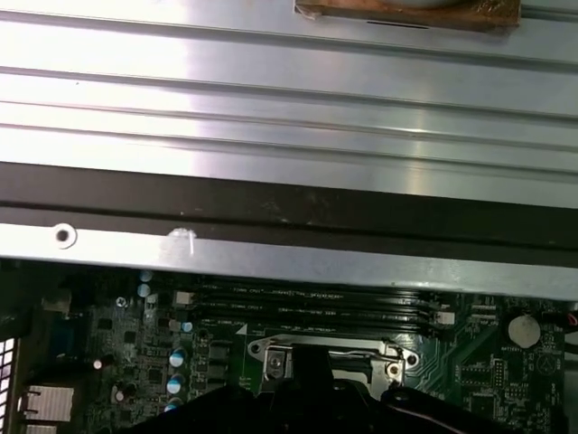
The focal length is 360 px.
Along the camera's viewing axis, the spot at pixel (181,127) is 246 mm out.
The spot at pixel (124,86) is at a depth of 242 mm.
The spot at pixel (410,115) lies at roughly 253 mm from the camera.
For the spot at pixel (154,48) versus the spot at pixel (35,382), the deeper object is the spot at pixel (154,48).
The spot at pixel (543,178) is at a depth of 257 mm.
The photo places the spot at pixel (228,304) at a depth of 215 mm.
